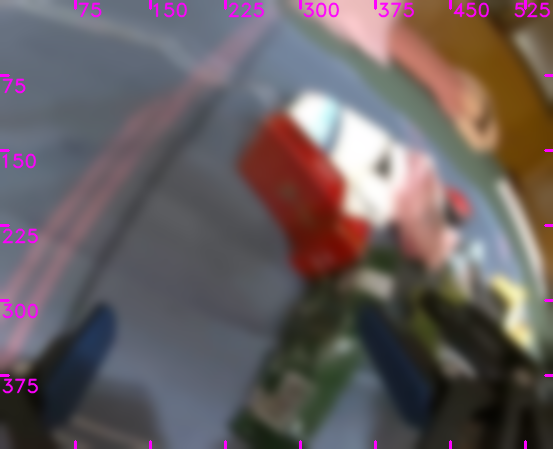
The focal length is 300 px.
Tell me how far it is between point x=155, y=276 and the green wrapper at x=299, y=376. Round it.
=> 4 inches
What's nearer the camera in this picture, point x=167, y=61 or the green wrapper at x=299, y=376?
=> The green wrapper at x=299, y=376
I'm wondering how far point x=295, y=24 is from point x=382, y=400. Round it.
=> 25 inches
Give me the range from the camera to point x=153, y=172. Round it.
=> 7 inches
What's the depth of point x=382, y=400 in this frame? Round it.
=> 8 inches
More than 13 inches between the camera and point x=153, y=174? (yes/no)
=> No
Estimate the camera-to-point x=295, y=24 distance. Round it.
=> 20 inches
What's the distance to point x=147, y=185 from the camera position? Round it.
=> 7 inches
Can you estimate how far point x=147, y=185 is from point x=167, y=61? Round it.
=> 6 inches
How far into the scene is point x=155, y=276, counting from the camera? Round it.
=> 6 inches
